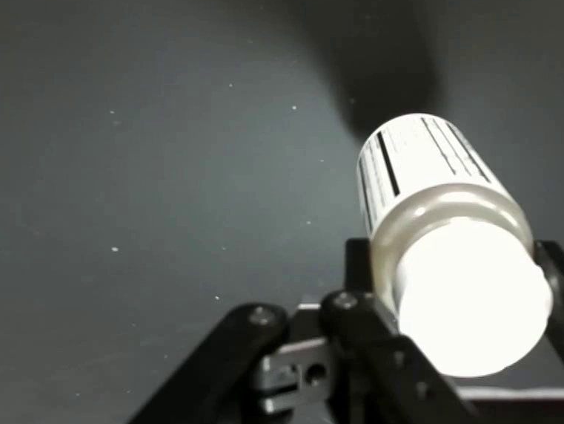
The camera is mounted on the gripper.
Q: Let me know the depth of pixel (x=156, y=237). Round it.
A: about 29 centimeters
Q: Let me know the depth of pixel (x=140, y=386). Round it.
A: about 35 centimeters
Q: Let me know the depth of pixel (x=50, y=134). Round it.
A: about 26 centimeters
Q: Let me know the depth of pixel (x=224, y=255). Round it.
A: about 30 centimeters
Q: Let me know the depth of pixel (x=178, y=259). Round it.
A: about 30 centimeters
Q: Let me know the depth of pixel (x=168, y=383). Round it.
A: about 10 centimeters
